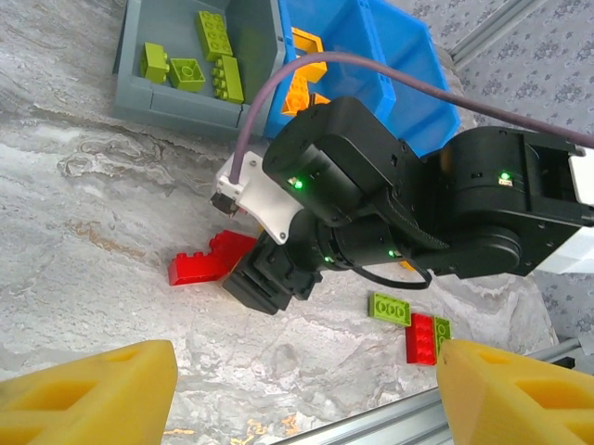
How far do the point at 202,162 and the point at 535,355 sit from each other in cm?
64.1

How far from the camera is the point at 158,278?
13.47 inches

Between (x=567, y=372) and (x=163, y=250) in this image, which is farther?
(x=163, y=250)

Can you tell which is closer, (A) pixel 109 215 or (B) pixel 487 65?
(A) pixel 109 215

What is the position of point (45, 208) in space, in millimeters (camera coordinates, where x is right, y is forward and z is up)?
(-223, 313, 13)

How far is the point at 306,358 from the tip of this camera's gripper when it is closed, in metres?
0.322

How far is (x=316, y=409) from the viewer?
0.380 m

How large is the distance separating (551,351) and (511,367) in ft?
2.477

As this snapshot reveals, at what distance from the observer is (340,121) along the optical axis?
0.649ft

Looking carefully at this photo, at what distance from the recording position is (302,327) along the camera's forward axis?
1.330 feet

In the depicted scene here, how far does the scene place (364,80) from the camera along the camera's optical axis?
0.495 meters

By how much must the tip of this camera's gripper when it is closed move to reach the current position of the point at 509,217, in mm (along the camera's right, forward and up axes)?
(105, 93, 38)

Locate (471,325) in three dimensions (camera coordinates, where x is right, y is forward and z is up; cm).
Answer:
(26.5, 56.5, -16.1)

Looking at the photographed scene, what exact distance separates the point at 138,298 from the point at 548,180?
0.324 metres

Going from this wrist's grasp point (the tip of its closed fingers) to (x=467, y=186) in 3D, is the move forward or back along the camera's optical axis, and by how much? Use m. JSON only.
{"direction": "forward", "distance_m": 0.106}

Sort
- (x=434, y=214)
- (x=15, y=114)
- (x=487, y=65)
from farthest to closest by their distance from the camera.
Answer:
1. (x=487, y=65)
2. (x=15, y=114)
3. (x=434, y=214)

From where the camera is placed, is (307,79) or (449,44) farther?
(449,44)

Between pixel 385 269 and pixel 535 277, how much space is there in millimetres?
421

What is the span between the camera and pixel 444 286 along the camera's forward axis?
1.852 ft

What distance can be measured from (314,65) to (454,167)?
38.1 cm

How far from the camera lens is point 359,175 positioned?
0.211 metres

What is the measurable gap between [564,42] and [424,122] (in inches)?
18.04

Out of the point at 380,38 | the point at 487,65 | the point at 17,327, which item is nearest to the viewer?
the point at 17,327

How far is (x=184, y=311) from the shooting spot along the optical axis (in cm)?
34.4

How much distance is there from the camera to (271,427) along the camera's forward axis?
349 mm

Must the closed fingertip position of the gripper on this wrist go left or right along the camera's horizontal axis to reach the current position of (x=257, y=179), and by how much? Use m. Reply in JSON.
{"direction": "left", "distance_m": 0.037}

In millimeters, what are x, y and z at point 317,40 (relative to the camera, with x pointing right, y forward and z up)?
(25, 554, 280)
